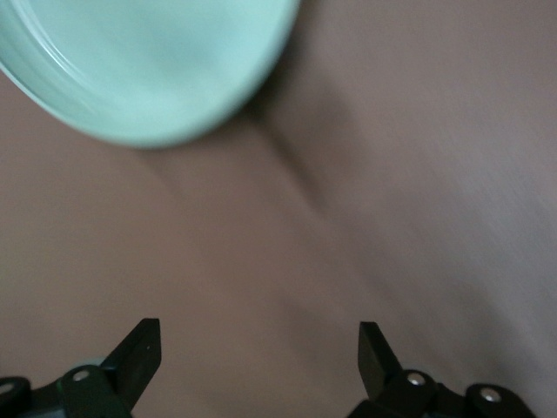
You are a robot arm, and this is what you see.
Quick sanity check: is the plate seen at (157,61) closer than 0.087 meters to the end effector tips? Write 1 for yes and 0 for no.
0
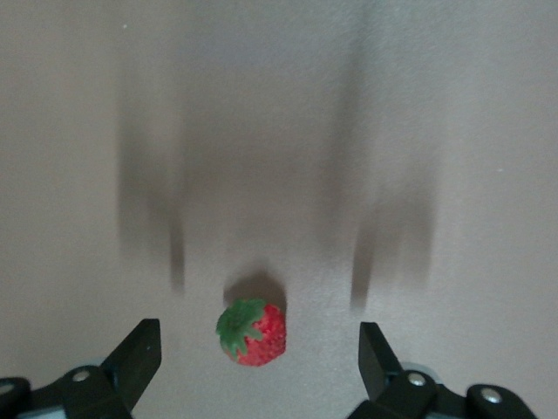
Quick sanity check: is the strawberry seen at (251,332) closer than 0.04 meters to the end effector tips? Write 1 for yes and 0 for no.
1
